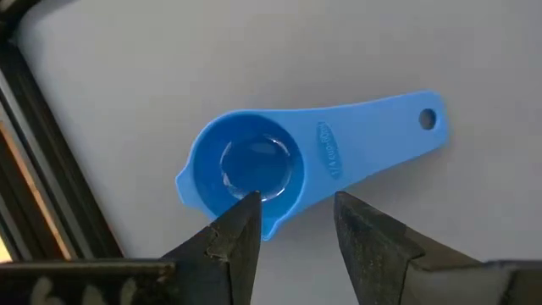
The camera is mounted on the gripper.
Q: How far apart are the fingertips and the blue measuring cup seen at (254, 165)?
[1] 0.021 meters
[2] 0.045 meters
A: 2
